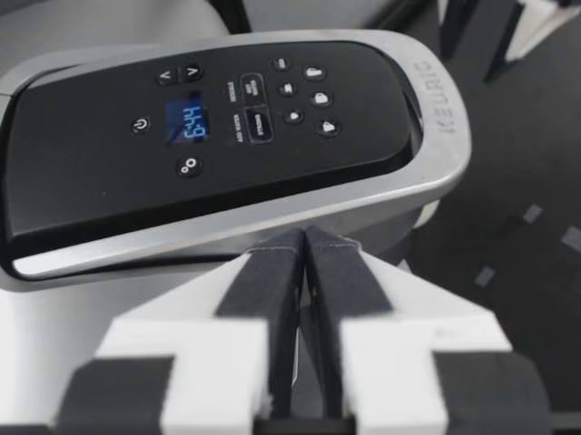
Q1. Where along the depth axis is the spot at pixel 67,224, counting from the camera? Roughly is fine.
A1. It's roughly 0.23 m from the lens.

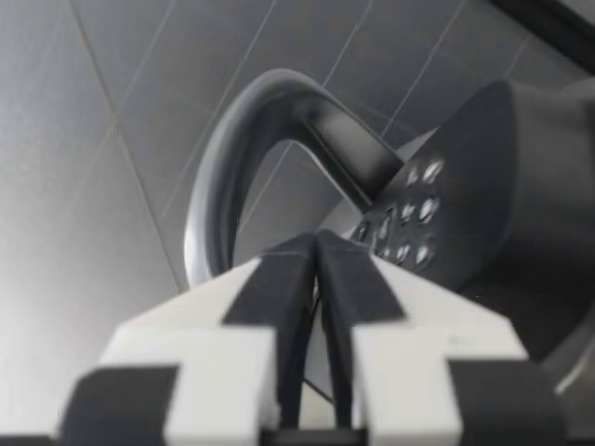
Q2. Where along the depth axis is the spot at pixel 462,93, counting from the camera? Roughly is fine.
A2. It's roughly 0.36 m from the lens.

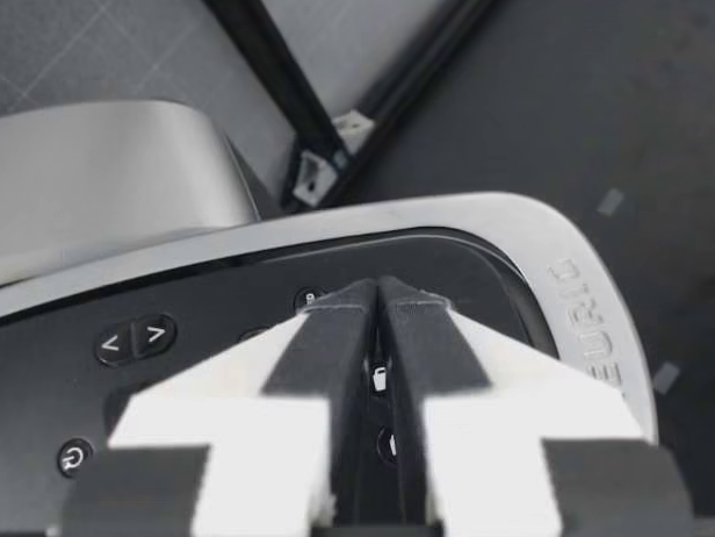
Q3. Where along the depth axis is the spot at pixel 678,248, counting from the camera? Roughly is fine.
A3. It's roughly 0.45 m from the lens.

